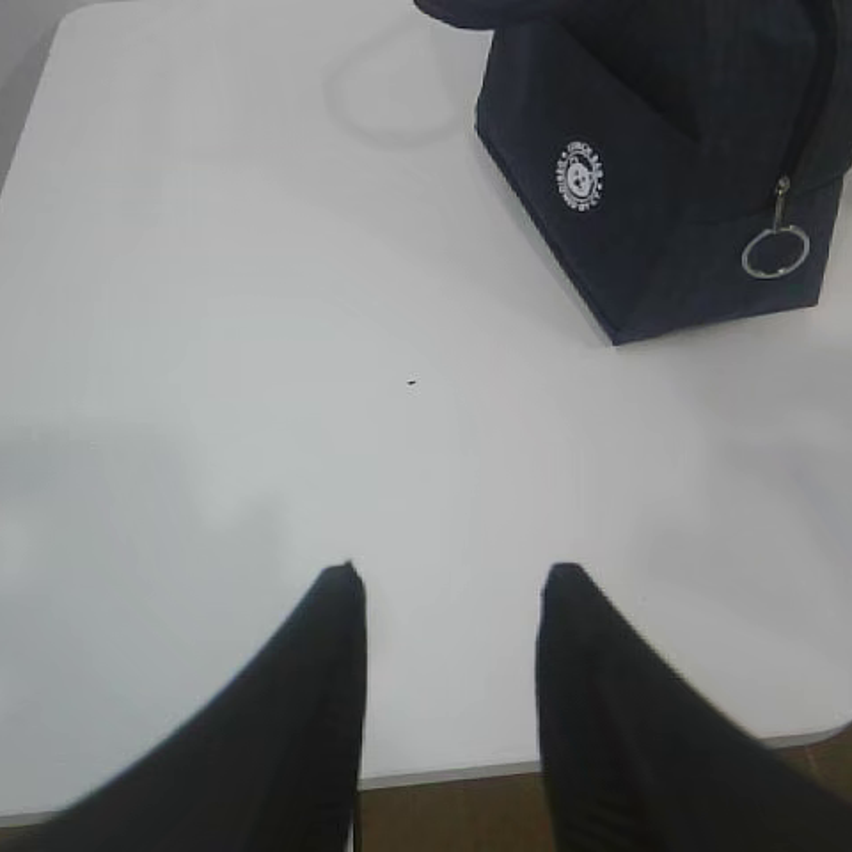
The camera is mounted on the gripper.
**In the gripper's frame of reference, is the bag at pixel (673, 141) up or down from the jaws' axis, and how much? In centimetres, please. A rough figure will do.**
Up 4cm.

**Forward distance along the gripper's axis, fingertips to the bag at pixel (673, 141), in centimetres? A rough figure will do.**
29cm.

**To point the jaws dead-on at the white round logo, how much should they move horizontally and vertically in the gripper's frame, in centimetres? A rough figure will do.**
Right 7cm / up 2cm.

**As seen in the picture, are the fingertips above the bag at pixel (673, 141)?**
No.

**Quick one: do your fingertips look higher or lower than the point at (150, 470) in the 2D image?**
Lower.

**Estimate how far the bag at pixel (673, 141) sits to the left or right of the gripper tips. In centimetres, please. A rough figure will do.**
Right 10cm.

